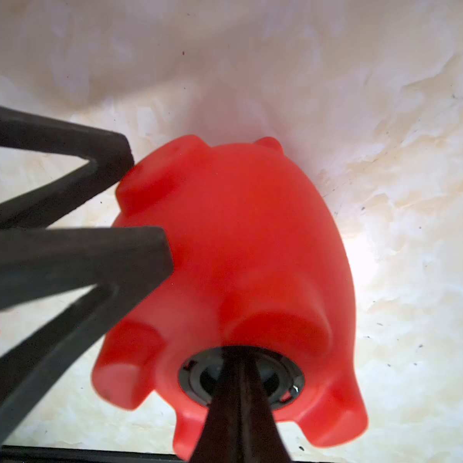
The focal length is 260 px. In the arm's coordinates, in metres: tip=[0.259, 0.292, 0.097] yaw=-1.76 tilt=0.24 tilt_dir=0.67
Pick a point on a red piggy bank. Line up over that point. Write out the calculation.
Red piggy bank: pixel (260, 288)
Where the gripper would land: (264, 260)
Offset right in the image ~ 0.007 m
Offset up in the image ~ 0.041 m, ignoring height (the point only appears below the landing spot because of the viewpoint)
Image right, in the arm's axes = (cos(yaw), sin(yaw)) = (cos(-1.76), sin(-1.76)) = (-0.188, -0.982)
Image up, in the arm's axes = (-sin(yaw), cos(yaw)) = (0.982, -0.188)
Move = offset right * image right + offset up * image up = 0.007 * (-0.188, -0.982) + 0.041 * (0.982, -0.188) = (0.039, -0.015) m
New position = tip + move = (0.259, 0.292) + (0.039, -0.015) = (0.298, 0.277) m
Length of the move = sqrt(0.039**2 + (-0.015)**2) = 0.042 m
Lined up before moving (within 0.02 m)? 0.042 >= 0.02, so no
